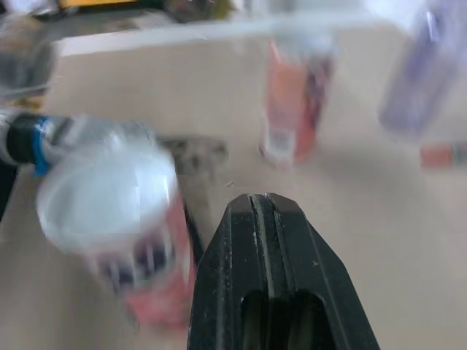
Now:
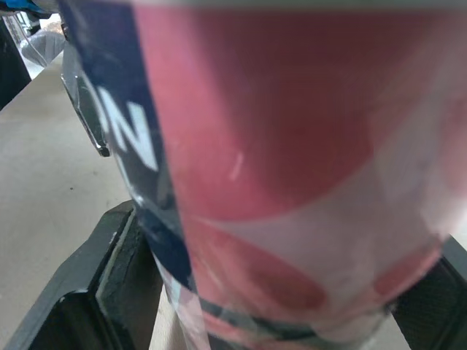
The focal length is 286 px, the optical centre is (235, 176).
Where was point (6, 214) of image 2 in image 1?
[52, 258]
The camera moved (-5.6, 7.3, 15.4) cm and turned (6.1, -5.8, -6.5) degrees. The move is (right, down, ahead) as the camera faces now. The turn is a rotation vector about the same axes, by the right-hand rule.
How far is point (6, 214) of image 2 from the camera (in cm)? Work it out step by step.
Same point in image 1: (52, 258)
Lens distortion: small
Corrected for the turn = (52, 258) rotated by (-6.1, 5.8, 6.5) degrees = (76, 267)
Disparity in x = 76 - 6 = 70 px
Pixels from centre = 76 - 235 = -159 px
Depth = (focal length * move right - pixels from centre * move ahead) / disparity = (286 * (-5.6) - (-159) * 15.4) / 70 = (-1601.6 - (-2448.6)) / 70 = 847 / 70 = 12.1 cm
